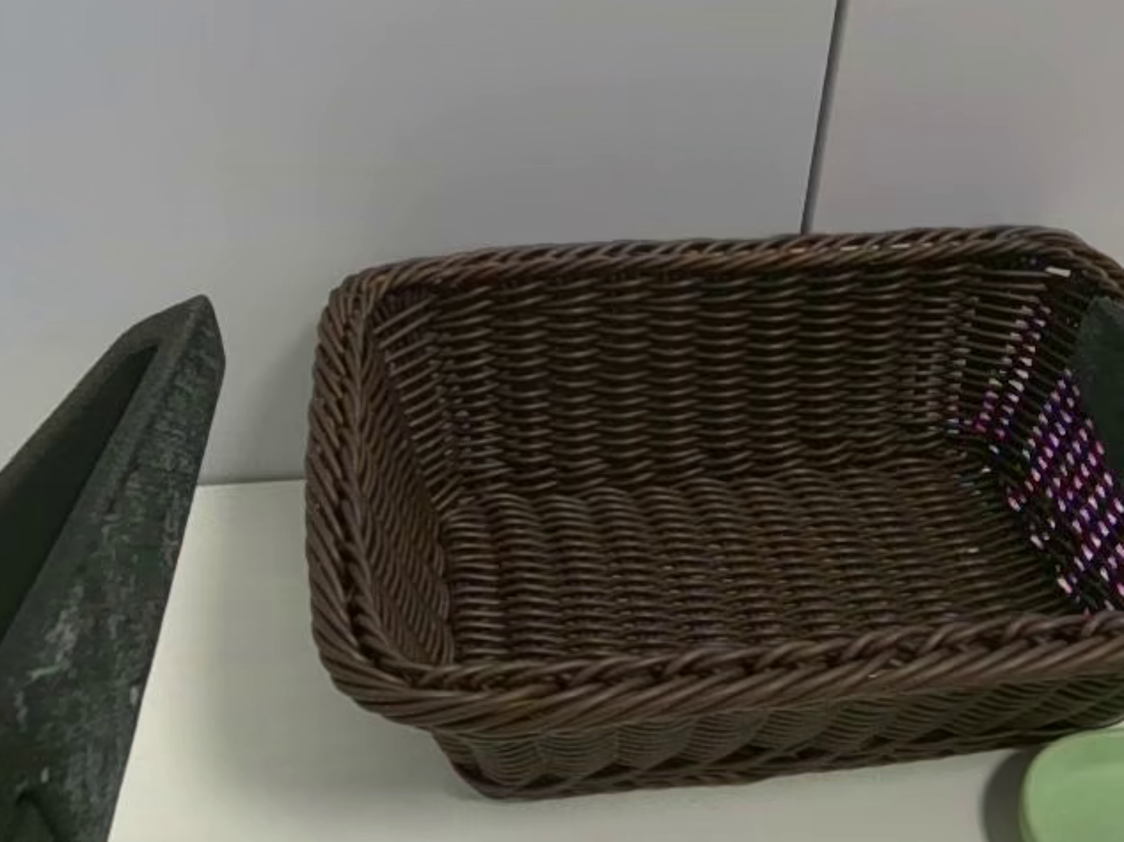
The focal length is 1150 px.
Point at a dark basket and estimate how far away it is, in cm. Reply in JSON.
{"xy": [734, 532], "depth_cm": 45.1}
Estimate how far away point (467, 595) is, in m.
0.42
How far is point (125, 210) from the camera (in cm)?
41.4
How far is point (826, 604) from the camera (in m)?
0.42
